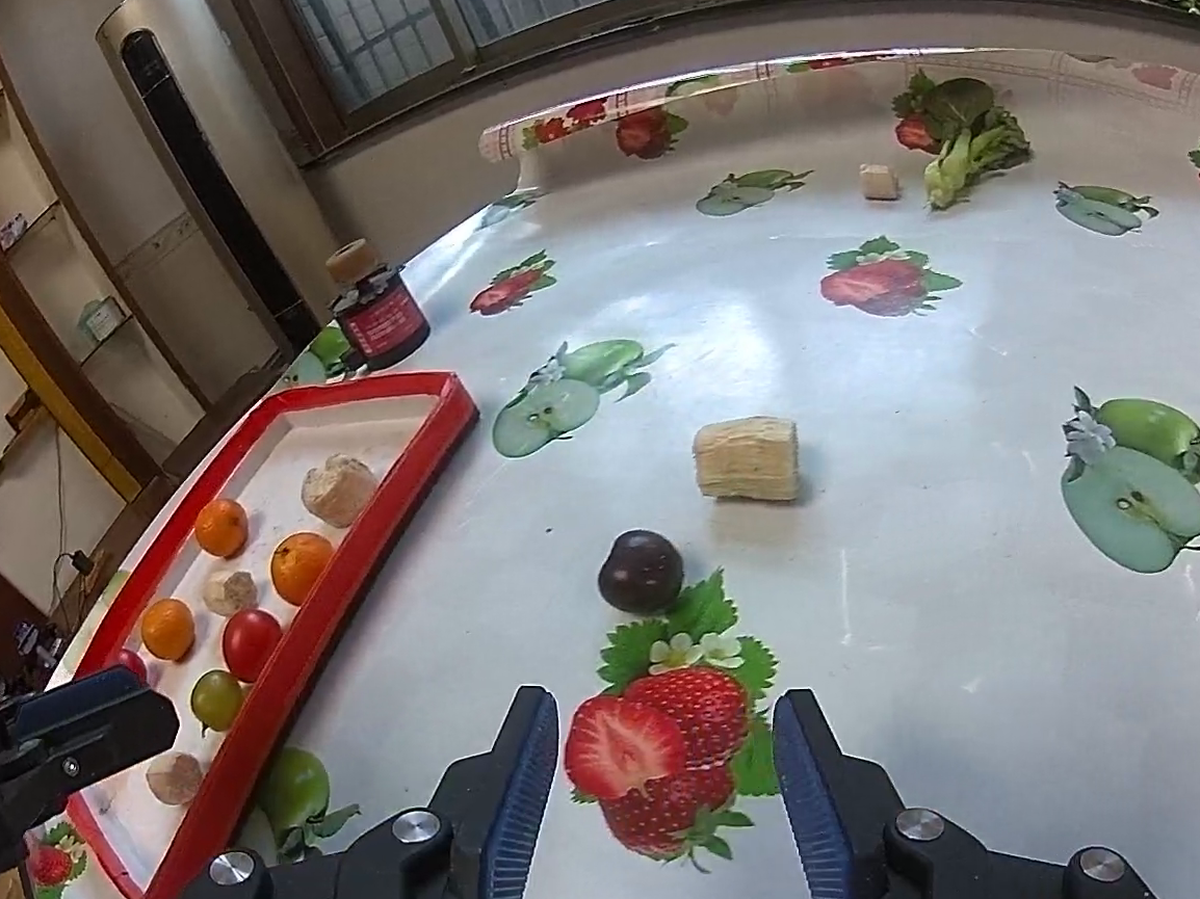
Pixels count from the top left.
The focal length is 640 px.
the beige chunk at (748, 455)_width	4 centimetres
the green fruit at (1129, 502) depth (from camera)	18 centimetres
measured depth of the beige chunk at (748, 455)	22 centimetres
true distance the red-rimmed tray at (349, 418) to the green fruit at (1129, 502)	41 centimetres
